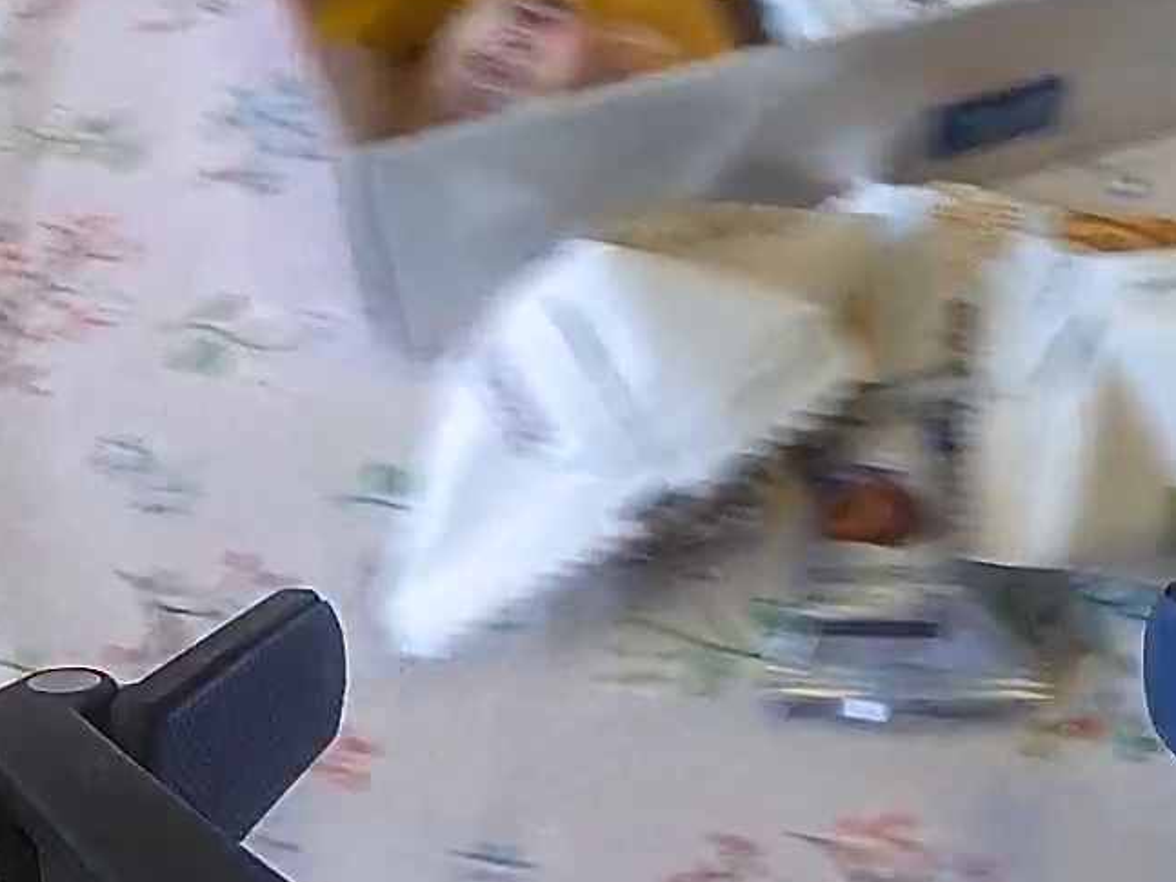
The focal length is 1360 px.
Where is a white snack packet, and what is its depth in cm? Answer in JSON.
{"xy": [613, 386], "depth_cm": 18.6}
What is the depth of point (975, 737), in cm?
19.1
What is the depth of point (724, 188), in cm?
25.0
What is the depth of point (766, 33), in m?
0.301
